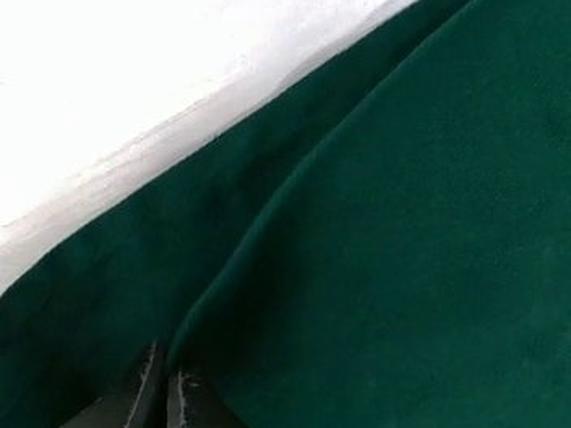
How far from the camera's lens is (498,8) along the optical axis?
0.428 ft

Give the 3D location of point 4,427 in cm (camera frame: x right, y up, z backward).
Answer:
(-6.3, -4.8, -13.2)

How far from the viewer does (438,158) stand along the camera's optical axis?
0.450ft

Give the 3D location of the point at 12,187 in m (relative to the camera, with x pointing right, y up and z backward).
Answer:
(-0.062, 0.006, -0.139)

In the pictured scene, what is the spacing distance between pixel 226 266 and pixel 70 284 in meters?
0.036

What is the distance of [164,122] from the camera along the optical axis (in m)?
0.137

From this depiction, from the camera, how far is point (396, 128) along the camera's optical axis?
135 millimetres

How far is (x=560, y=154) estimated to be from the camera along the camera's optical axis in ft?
0.451

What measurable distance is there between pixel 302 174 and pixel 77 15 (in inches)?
2.24

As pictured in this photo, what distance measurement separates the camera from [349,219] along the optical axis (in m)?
0.140

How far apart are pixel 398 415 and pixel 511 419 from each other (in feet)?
0.085

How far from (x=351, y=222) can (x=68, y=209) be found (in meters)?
0.063

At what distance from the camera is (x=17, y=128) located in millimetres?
136

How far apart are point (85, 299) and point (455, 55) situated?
93mm

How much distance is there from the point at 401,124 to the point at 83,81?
6.7cm

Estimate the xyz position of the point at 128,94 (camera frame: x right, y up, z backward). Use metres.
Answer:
(-0.033, 0.025, -0.135)

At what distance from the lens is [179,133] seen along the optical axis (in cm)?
13.8

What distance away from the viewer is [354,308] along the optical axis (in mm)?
144
